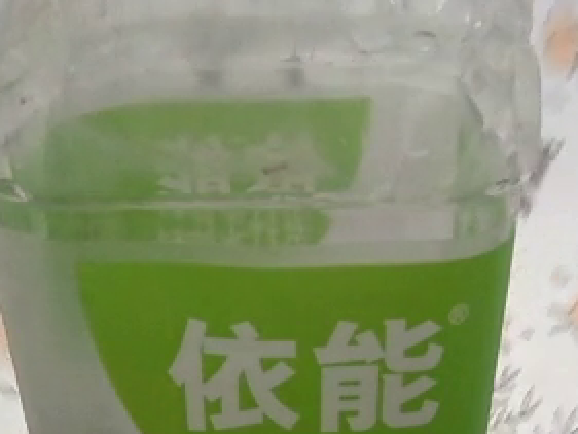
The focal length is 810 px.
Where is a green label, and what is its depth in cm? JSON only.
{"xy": [311, 398], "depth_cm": 7.8}
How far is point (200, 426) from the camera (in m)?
0.080
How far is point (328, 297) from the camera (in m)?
0.073
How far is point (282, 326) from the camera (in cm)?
7.4
